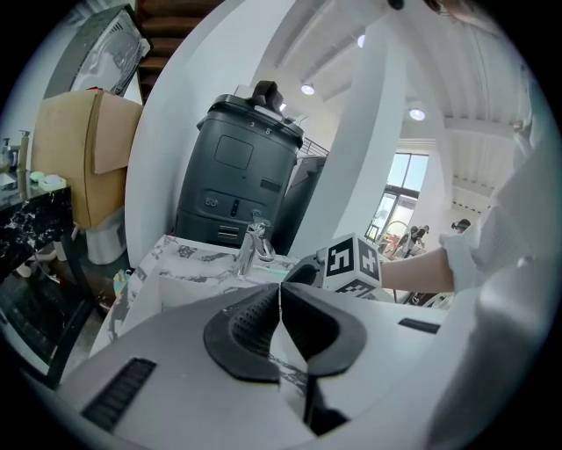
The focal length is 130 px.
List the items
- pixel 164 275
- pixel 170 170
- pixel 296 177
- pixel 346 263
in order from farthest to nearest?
pixel 296 177 → pixel 170 170 → pixel 164 275 → pixel 346 263

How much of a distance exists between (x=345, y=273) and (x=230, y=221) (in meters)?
0.593

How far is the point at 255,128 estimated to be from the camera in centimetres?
53.8

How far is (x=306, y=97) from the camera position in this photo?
13.713ft

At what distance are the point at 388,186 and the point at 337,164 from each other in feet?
21.282

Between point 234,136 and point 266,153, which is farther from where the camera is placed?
point 266,153

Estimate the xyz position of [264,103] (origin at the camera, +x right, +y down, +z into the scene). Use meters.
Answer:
(-0.055, -0.483, 0.440)

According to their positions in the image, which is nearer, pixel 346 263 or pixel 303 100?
pixel 346 263

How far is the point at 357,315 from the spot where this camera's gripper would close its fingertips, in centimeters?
6.6

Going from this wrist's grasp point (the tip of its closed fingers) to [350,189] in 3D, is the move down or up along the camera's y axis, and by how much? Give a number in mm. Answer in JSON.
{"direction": "up", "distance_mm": 169}

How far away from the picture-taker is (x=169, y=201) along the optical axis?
687 mm

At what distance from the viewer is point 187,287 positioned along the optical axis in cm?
24.9

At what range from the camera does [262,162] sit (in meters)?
0.609

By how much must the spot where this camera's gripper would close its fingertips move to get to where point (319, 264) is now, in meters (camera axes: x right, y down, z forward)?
(0.071, 0.032, 0.131)

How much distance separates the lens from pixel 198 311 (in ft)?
0.191

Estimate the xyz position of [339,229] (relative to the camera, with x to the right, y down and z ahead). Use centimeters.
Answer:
(23.8, 3.8, 48.4)

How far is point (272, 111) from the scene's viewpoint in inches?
18.89

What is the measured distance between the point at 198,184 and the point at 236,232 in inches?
11.94

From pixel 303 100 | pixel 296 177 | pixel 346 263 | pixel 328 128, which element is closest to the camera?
pixel 346 263

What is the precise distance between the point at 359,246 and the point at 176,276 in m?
0.362

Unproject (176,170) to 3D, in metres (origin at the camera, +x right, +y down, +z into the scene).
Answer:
(-0.628, -0.311, 0.675)

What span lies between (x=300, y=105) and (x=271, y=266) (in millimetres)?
6366

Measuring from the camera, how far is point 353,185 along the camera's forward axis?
1.462 feet

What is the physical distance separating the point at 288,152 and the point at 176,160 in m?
0.657

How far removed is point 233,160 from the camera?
0.555 meters

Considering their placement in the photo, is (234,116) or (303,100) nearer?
(234,116)

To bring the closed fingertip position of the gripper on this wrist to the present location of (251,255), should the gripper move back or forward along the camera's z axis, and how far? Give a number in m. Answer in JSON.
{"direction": "forward", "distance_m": 0.199}
